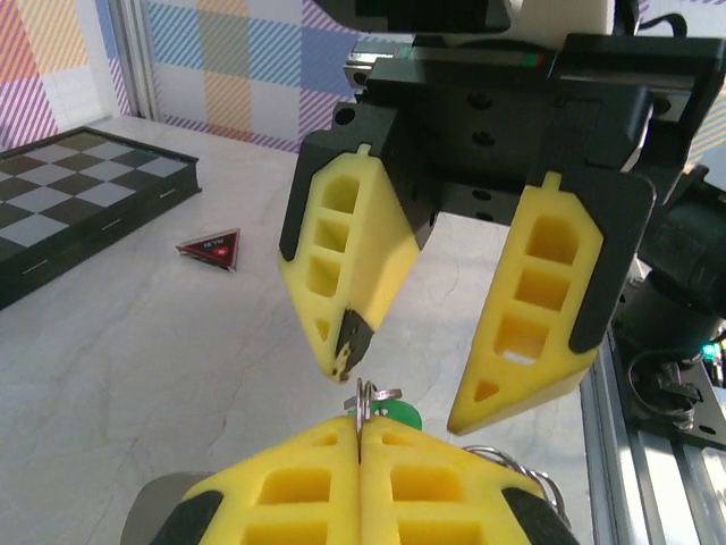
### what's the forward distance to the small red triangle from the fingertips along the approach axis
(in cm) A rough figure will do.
34

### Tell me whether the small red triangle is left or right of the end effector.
left

